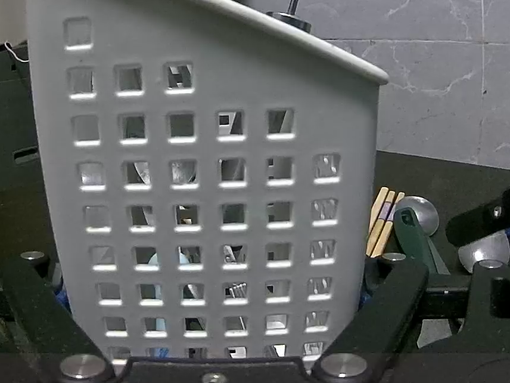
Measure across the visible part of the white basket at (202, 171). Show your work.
Real size ~ 7.3 cm
Opposite edges: (38, 143), (374, 148)
Apparent size = sqrt((374 - 38)**2 + (148 - 143)**2) = 336 px
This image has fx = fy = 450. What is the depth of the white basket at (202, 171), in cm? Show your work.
Depth = focal length * real size / apparent size = 450 * 7.3 / 336 = 9.8 cm
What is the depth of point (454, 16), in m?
0.46
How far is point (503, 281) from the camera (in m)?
0.08
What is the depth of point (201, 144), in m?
0.09
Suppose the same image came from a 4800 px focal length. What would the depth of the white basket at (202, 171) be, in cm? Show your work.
Depth = focal length * real size / apparent size = 4800 * 7.3 / 336 = 104.3 cm
